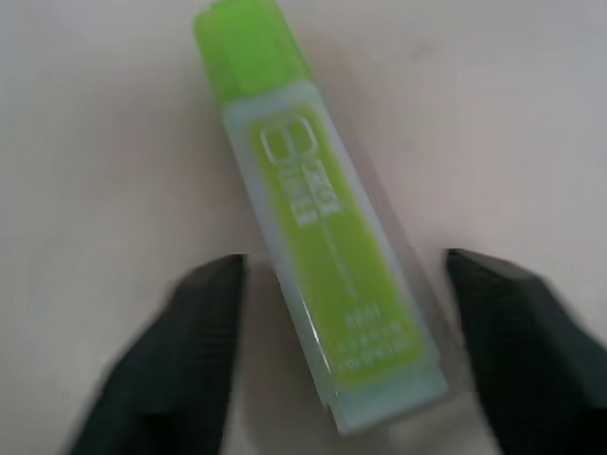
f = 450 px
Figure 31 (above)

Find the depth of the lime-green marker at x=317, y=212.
Estimated at 9.4cm.
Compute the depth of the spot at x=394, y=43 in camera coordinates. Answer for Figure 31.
That's 12.9cm.
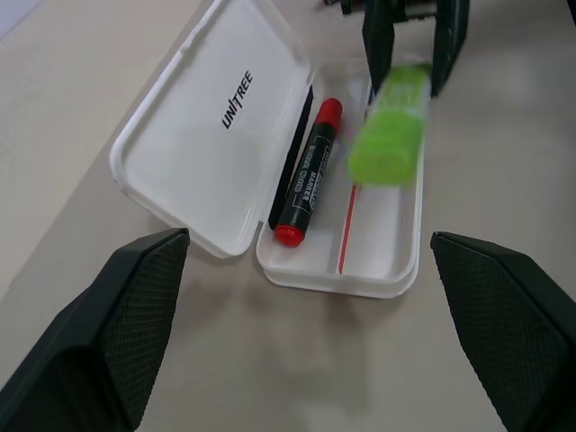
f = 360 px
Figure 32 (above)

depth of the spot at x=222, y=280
Somewhere near 22.9cm.
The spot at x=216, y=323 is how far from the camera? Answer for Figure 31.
It's 8.7cm away.
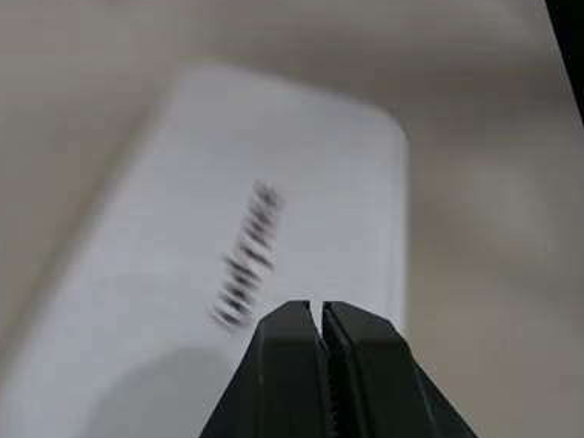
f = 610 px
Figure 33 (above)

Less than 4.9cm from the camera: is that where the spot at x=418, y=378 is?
Nope
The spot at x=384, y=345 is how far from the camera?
7.5cm.
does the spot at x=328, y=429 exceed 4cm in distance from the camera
Yep
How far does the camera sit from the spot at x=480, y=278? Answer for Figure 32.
Approximately 7.8cm.
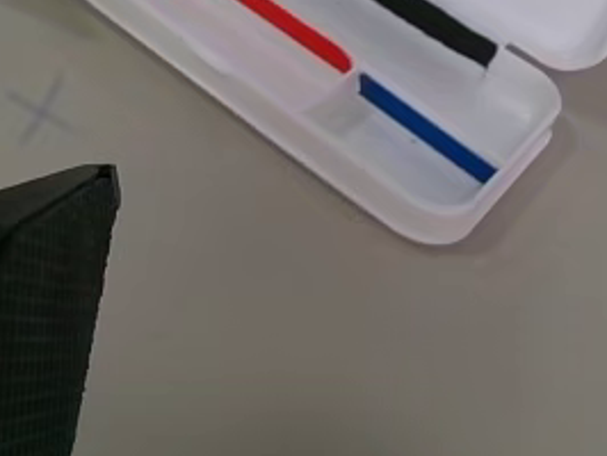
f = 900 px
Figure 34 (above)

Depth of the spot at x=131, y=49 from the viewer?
The depth is 32.8cm.
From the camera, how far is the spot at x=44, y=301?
It's 8.4cm away.
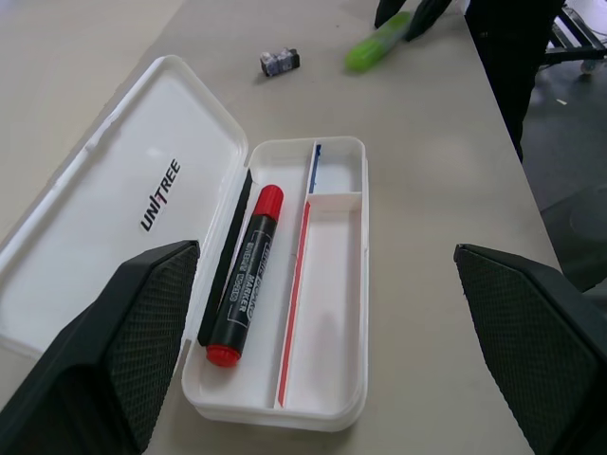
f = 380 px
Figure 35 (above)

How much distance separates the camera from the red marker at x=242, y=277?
That's 22.3cm.
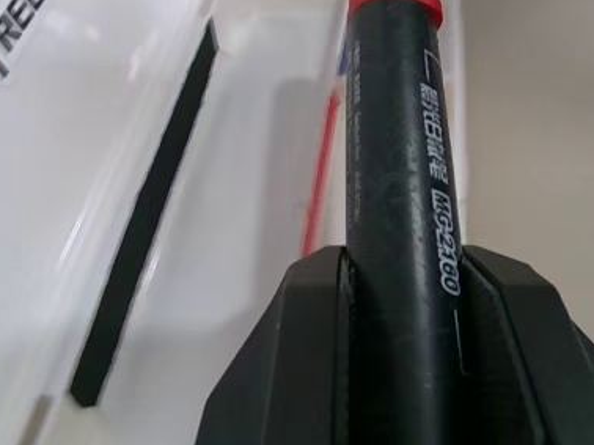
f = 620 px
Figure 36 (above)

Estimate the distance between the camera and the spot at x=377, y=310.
It's about 8.5cm away.
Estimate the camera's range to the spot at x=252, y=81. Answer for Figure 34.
Depth: 29.9cm.
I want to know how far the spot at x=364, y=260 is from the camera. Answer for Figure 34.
Approximately 28.8cm.
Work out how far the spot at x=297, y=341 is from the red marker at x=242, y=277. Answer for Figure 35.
approx 5.0cm
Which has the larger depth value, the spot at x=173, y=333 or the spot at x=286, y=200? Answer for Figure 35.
I'd go with the spot at x=286, y=200.
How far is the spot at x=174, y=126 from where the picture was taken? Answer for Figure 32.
Approximately 19.2cm.
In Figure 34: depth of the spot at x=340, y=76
Somewhere near 31.0cm.
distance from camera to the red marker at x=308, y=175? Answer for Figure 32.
The red marker at x=308, y=175 sits about 24.0cm away.
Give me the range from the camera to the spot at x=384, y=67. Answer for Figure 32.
Somewhere near 22.0cm.
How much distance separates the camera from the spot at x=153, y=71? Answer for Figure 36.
Around 19.4cm.
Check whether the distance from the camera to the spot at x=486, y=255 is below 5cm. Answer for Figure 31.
Nope
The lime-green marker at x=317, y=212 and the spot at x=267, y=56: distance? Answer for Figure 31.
Around 4.2cm, point to point.
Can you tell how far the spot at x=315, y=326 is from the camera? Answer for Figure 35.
20.7cm from the camera.
